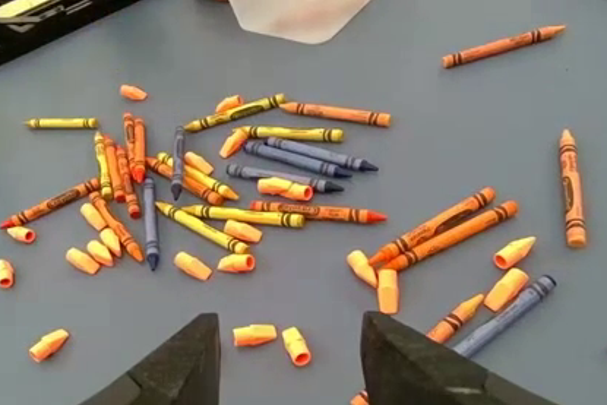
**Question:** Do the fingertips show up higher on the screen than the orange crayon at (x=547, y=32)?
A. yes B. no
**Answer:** B.

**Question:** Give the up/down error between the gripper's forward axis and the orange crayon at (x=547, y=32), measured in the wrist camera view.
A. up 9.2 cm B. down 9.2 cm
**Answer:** A.

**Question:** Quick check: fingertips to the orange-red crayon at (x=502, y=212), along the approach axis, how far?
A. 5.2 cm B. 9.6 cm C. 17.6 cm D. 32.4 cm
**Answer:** C.

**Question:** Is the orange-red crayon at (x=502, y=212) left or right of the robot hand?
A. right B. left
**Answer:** A.

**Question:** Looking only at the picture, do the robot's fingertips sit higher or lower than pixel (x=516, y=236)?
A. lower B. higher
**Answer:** A.

